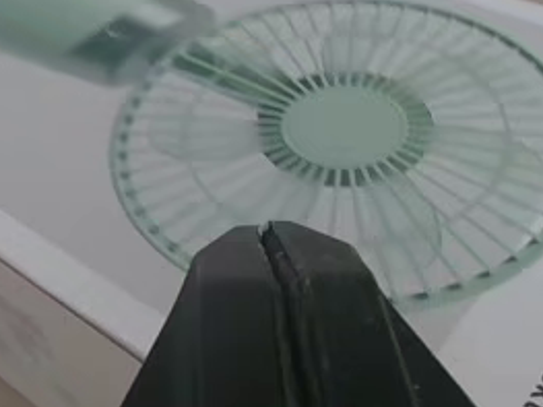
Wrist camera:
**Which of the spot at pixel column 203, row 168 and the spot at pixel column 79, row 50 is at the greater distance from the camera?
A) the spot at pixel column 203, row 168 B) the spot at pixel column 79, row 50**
B

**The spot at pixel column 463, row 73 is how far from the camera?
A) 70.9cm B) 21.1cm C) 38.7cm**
B

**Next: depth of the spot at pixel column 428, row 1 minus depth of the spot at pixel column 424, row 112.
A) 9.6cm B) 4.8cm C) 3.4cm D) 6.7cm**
C

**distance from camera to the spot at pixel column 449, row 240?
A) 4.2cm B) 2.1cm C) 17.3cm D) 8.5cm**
C

